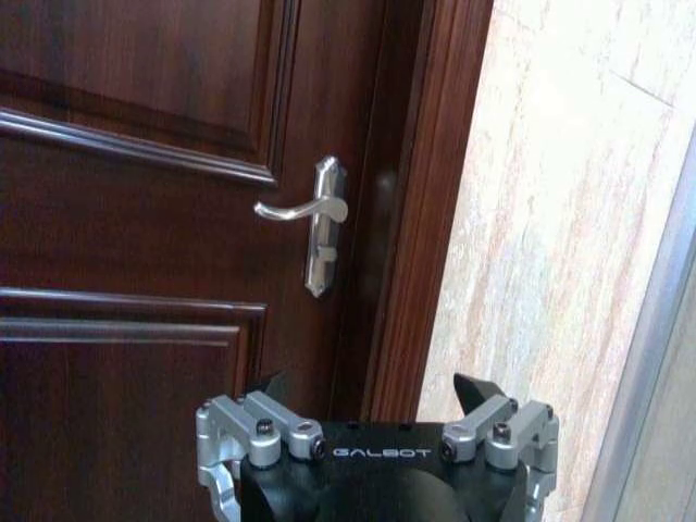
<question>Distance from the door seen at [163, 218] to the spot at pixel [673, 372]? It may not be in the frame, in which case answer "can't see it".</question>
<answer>Straight line: 862 mm.</answer>
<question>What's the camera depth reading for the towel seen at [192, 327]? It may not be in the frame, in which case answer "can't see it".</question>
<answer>can't see it</answer>
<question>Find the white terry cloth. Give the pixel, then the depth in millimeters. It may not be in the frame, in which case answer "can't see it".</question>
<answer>can't see it</answer>
